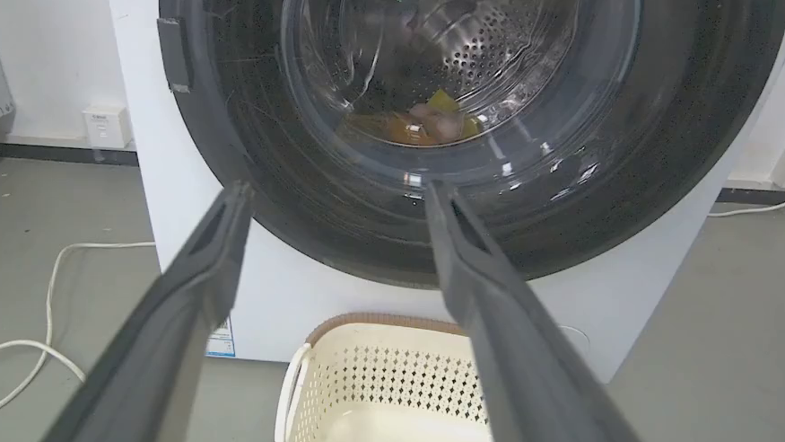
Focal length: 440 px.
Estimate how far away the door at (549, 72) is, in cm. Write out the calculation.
Real size ≈ 49.1 cm
Endpoints: (166, 72), (770, 72)
Apparent size = 770 - 166 = 604 px
Distance from the camera = focal length × real size / apparent size = 440 × 49.1 / 604 = 35.8 cm
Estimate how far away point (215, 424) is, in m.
0.574
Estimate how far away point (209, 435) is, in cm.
56.2
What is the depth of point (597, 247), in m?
0.427
